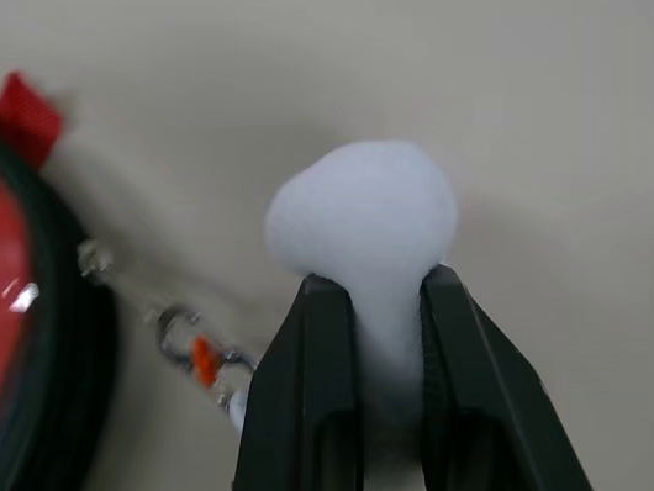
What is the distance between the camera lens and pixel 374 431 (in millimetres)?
72

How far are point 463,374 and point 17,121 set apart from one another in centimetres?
17.4

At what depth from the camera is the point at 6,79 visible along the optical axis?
0.585 ft

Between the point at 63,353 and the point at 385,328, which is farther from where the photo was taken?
the point at 63,353

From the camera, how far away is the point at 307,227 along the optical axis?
0.266 feet

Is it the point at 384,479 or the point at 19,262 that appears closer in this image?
the point at 384,479

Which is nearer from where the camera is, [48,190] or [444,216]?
[444,216]

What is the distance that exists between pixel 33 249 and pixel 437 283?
126mm

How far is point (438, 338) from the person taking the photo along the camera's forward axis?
6.5 cm

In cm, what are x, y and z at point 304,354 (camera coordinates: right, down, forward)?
(-0.3, 1.4, 6.4)

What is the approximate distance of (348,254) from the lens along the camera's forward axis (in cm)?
7.6

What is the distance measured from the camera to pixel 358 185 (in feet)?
0.258

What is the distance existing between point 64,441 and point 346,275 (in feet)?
0.344

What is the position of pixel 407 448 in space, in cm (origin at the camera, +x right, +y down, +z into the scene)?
(1.2, 3.0, 7.3)

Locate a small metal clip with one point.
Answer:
(191, 349)

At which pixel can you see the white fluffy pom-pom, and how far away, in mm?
[364, 216], 76 mm

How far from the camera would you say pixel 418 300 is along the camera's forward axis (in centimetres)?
7.4

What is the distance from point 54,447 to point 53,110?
0.114 meters

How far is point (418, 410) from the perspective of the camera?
0.071m
